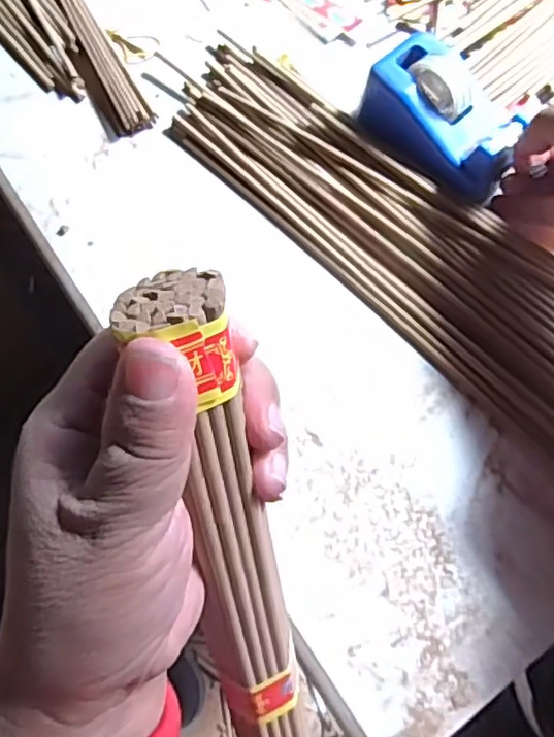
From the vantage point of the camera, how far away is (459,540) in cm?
35.2

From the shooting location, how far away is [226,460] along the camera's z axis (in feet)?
0.61

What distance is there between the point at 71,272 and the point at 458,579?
27.3cm

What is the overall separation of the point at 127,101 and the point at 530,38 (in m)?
0.28

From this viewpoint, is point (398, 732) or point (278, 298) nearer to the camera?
point (398, 732)

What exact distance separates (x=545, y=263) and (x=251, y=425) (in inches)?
10.54

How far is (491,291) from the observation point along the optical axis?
381mm

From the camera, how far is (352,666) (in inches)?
13.11

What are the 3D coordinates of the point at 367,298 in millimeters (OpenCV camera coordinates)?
(53, -42, 388)

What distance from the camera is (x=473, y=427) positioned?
1.210 feet

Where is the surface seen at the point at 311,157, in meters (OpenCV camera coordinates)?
(0.021, -0.134, 0.404)

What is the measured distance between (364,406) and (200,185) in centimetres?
17.3

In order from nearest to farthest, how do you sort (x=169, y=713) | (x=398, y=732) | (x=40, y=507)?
(x=40, y=507) → (x=169, y=713) → (x=398, y=732)

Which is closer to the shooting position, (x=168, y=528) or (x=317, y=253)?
(x=168, y=528)

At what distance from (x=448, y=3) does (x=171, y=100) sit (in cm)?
20.9

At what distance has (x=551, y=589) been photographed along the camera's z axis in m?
0.35

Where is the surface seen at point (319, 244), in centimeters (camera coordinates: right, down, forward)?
(2.6, -7.6, 39.6)

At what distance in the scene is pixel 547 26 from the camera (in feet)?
1.46

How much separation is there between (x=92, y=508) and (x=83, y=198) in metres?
0.29

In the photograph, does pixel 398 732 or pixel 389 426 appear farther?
pixel 389 426

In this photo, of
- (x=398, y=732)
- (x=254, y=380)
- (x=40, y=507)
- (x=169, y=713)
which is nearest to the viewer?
(x=40, y=507)

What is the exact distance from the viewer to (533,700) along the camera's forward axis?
653mm

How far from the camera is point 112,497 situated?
15.9cm
